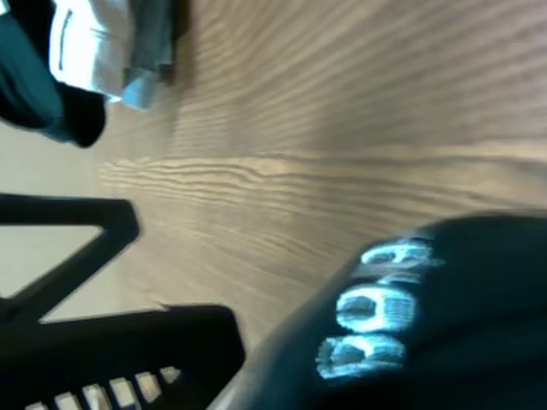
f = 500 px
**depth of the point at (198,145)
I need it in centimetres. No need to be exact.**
Seen from the camera, the point at (198,145) lies at a depth of 41 cm.

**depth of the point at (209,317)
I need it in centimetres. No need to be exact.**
Seen from the camera, the point at (209,317) lies at a depth of 10 cm.

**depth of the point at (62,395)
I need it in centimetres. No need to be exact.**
Seen from the camera, the point at (62,395) lies at a depth of 8 cm.

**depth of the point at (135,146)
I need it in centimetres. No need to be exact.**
Seen from the camera, the point at (135,146) lies at a depth of 57 cm.

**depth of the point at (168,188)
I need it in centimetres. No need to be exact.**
Seen from the camera, the point at (168,188) lies at a depth of 49 cm.

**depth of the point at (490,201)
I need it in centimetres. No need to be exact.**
Seen from the camera, the point at (490,201) lies at a depth of 19 cm.

